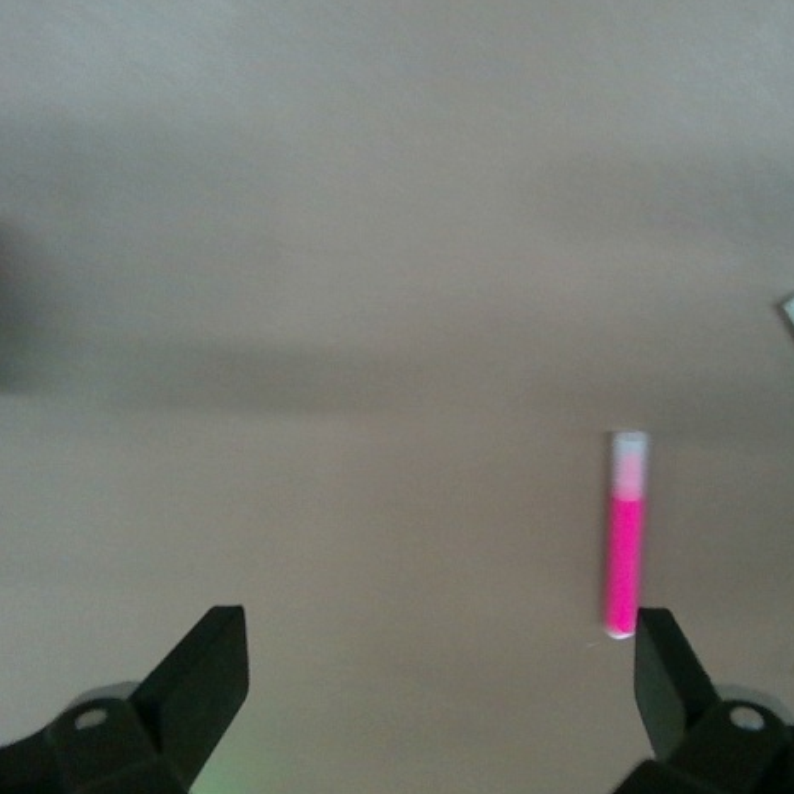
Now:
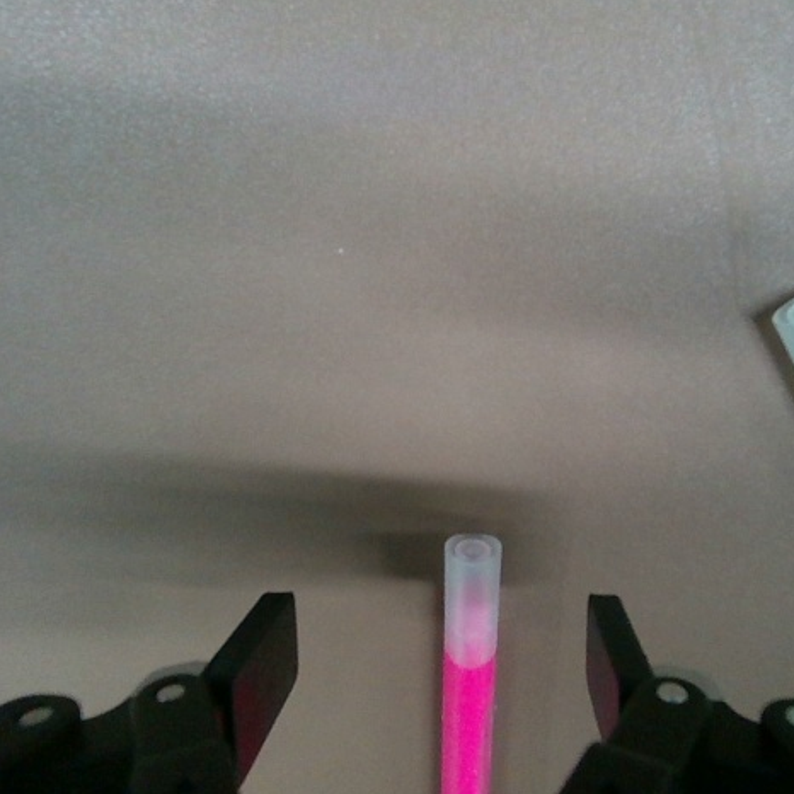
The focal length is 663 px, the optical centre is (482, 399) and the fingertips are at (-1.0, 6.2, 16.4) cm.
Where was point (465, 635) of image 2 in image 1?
[625, 484]
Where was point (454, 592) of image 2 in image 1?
[621, 459]
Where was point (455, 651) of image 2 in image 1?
[619, 492]
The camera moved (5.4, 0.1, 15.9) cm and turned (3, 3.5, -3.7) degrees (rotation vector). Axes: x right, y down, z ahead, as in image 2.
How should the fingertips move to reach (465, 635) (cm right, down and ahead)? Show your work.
Match in image 1: (625, 484)
Lens distortion: small
With the camera's turn undone = (625, 484) rotated by (-3, -3.5, 3.7) degrees = (577, 526)
Disparity in x = 577 - 465 = 112 px
Pixels from centre = 577 - 482 = 95 px
Depth = (focal length · move right - pixels from centre · move ahead) / disparity = (663 · 5.4 - 95 · 15.9) / 112 = (3580.2 - 1510.5) / 112 = 2069.7 / 112 = 18.5 cm
Right of the camera = (x - centre x) · depth / focal length = (465 - 482) · 18.5 / 663 = -0.5 cm
Down from the camera = (y - centre y) · depth / focal length = (635 - 399) · 18.5 / 663 = 6.6 cm
Offset = (right, down, depth) - fingertips = (-0.5, 6.6, 18.5) - (-1.0, 6.2, 16.4) = (0.5, 0.4, 2.1) cm
Would closing now pinch that exact spot? no
